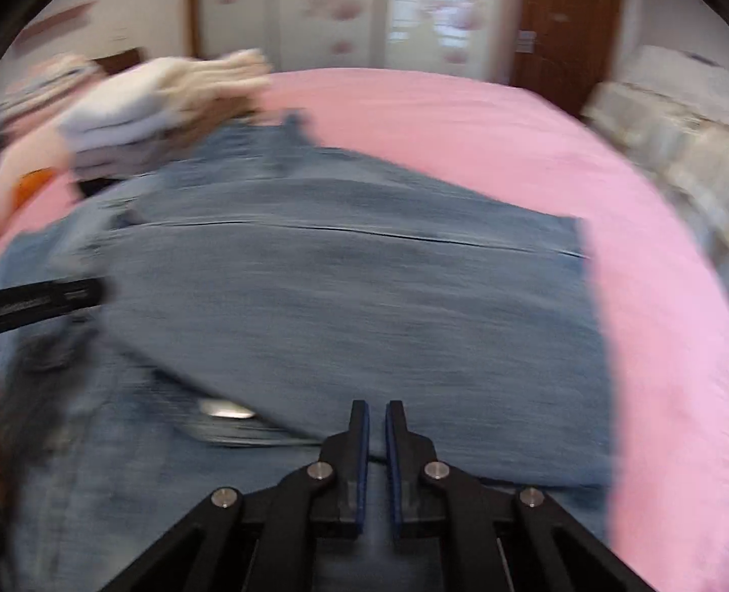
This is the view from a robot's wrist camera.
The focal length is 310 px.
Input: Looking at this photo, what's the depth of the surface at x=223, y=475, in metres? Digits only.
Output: 0.10
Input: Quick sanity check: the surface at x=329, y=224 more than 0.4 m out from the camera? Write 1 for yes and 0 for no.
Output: 0
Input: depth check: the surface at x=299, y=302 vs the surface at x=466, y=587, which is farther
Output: surface at x=299, y=302
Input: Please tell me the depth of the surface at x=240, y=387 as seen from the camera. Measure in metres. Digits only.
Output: 0.13
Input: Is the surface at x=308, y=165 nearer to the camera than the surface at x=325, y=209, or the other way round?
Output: surface at x=325, y=209
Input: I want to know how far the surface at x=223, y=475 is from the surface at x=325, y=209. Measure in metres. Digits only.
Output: 0.19
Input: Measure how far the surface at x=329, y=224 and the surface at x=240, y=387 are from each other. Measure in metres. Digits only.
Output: 0.13
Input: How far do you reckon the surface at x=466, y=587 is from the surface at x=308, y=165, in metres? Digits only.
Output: 0.31
